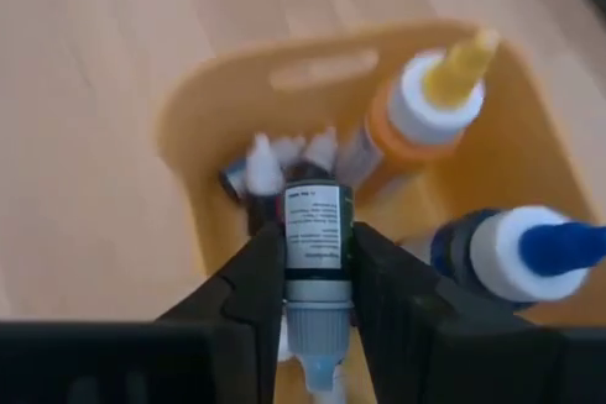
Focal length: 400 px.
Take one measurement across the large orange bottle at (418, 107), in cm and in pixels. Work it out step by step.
True span ~ 3.1 cm
Endpoints: (393, 81), (454, 146)
Span in pixels = sqrt((454 - 393)**2 + (146 - 81)**2) = 89 px
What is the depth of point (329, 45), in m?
0.15
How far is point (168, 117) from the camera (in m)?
0.14
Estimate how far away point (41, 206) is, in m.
0.21
